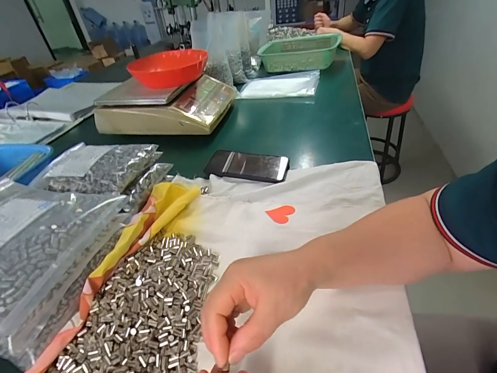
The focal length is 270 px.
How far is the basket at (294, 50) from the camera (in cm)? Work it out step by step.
Edge pixels: (257, 54), (337, 48)
Real span across the view ≈ 31.4 cm
Apparent span = sqrt((337 - 257)^2 + (54 - 48)^2) = 80 px
Distance from the camera = focal length * real span / apparent span = 270 * 31.4 / 80 = 106.0 cm
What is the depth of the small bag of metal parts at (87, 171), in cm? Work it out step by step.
Edge pixels: (28, 185), (162, 152)
Real span across the view ≈ 23.5 cm
Apparent span = sqrt((162 - 28)^2 + (185 - 152)^2) = 138 px
Distance from the camera = focal length * real span / apparent span = 270 * 23.5 / 138 = 46.0 cm
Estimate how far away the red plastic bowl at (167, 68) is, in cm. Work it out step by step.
Edge pixels: (127, 70), (208, 56)
Real span across the view ≈ 22.4 cm
Apparent span = sqrt((208 - 127)^2 + (70 - 56)^2) = 82 px
Distance from the camera = focal length * real span / apparent span = 270 * 22.4 / 82 = 73.8 cm
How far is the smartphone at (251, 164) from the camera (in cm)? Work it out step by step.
Edge pixels: (208, 162), (287, 170)
Real span across the view ≈ 16.0 cm
Apparent span = sqrt((287 - 208)^2 + (170 - 162)^2) = 79 px
Distance from the camera = focal length * real span / apparent span = 270 * 16.0 / 79 = 54.7 cm
